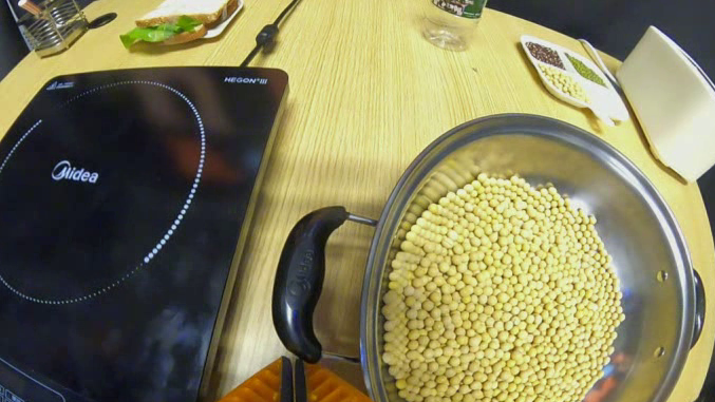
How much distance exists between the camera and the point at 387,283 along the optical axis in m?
0.199

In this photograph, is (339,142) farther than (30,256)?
Yes

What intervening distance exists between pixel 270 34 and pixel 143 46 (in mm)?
168

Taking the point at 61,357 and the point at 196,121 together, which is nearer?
the point at 61,357

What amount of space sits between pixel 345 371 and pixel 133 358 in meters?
0.122

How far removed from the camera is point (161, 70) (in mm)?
222

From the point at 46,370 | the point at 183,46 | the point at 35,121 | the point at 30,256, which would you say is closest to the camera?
the point at 46,370

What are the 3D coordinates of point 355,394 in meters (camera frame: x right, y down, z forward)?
(0.003, 0.078, 0.104)

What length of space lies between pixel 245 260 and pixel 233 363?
7.8 centimetres

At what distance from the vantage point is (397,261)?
0.676 feet

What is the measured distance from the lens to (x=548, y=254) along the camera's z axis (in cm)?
22.6

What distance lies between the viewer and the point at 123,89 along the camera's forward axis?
0.683ft

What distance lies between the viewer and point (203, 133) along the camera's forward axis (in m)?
0.197

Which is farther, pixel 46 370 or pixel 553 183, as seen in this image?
pixel 553 183

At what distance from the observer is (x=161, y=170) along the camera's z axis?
0.179 m

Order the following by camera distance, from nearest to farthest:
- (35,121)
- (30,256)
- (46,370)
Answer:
(46,370)
(30,256)
(35,121)

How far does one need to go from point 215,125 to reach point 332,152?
0.096 meters

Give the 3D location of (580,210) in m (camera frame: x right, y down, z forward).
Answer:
(0.196, 0.006, 0.247)

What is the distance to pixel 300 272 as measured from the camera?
0.447ft

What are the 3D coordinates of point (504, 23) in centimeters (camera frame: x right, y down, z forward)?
(26.2, -33.2, 45.5)

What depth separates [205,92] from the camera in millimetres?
214

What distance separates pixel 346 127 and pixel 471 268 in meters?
0.161

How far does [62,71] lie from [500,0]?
726 millimetres
